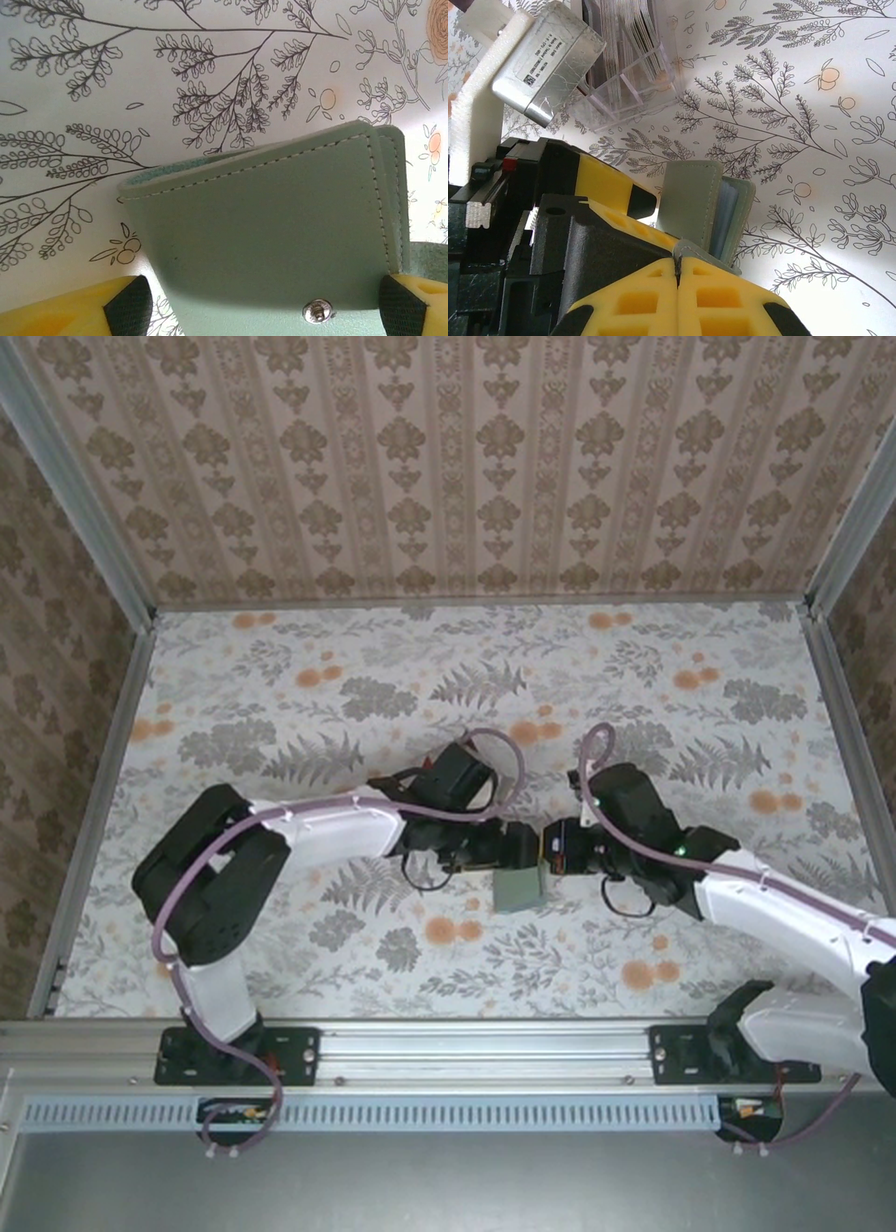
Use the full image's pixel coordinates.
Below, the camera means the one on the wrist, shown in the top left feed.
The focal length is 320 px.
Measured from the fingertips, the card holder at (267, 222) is 0.9 in away.
